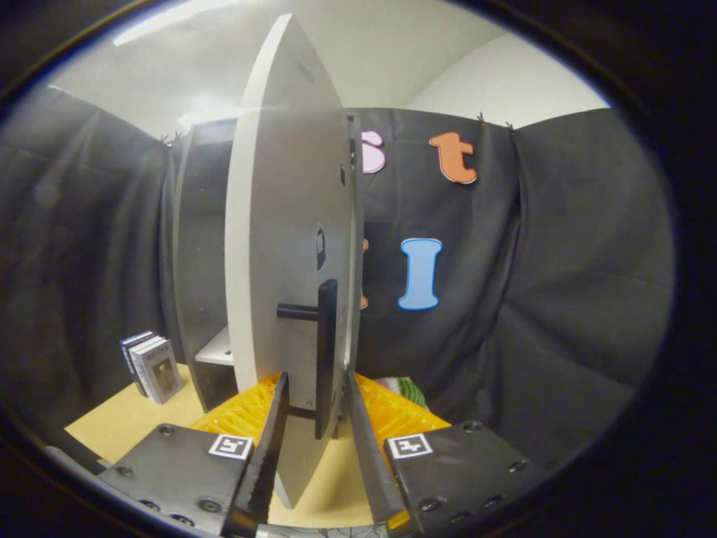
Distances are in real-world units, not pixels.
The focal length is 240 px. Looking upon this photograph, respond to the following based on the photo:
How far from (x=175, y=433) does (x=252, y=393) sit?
61mm

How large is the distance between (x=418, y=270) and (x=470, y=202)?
37.6cm

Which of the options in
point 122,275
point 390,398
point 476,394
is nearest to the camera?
point 390,398

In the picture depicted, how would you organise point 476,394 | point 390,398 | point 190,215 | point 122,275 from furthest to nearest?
point 476,394 → point 122,275 → point 190,215 → point 390,398

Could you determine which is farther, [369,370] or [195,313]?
[369,370]

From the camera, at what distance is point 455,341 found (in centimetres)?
92.0

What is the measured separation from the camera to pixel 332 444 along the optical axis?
504 mm

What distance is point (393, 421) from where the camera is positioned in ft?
0.285

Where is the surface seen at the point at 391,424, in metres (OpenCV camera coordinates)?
(0.017, 0.075, 0.084)

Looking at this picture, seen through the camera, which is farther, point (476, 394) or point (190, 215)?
point (476, 394)

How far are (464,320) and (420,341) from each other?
0.670 ft

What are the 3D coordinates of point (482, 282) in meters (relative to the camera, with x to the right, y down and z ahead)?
(0.486, 0.052, 0.865)

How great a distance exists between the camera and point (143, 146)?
659 millimetres

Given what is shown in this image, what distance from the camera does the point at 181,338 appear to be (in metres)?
0.398

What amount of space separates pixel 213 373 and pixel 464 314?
0.899m

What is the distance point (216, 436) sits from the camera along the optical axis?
0.056 metres

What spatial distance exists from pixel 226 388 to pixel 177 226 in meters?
0.532

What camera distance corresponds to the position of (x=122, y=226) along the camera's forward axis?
65.2cm

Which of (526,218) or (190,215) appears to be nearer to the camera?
(190,215)

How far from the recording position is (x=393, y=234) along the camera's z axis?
89.3 centimetres

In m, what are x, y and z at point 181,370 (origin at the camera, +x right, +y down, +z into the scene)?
(-0.721, 0.484, 0.735)

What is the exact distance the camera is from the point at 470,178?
829mm

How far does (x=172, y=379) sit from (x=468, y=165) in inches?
56.45
